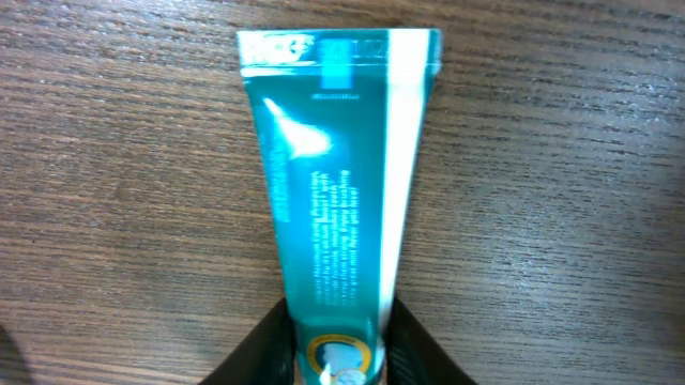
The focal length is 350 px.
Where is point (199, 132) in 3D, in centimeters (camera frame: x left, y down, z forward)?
(2.9, -1.2, 7.0)

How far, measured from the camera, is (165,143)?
7.1 cm

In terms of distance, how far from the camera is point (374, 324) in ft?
0.255

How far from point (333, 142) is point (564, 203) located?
0.183 ft

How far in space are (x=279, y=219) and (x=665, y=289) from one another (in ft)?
0.333

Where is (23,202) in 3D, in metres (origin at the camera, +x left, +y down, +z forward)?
(0.073, 0.002, 0.078)

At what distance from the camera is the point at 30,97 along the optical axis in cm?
6.7

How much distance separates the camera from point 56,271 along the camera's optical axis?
0.088 m

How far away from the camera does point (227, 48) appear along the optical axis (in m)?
0.062

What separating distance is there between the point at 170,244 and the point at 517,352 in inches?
4.01

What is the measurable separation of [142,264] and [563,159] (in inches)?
3.98

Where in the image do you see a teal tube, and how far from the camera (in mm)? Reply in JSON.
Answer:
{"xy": [337, 182], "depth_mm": 64}

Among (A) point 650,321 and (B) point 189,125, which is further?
(A) point 650,321

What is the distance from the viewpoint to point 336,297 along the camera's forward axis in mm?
74

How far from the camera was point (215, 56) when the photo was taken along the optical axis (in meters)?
0.063

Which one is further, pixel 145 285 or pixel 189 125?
pixel 145 285

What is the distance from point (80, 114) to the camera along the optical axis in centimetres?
6.8
